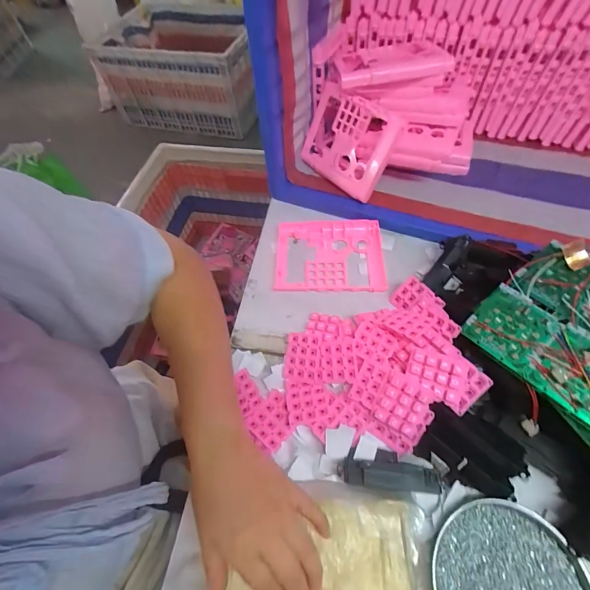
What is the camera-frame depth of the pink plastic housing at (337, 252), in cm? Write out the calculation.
Opposite edges: (275, 256), (383, 257)
True span parallel to the image plane ≈ 17.0 cm
Span in the image = sqrt((383 - 275)^2 + (257 - 256)^2) = 108 px
Focal length ≈ 320 px
Distance from the camera = focal length * true span / span in the image = 320 * 17.0 / 108 = 50.4 cm
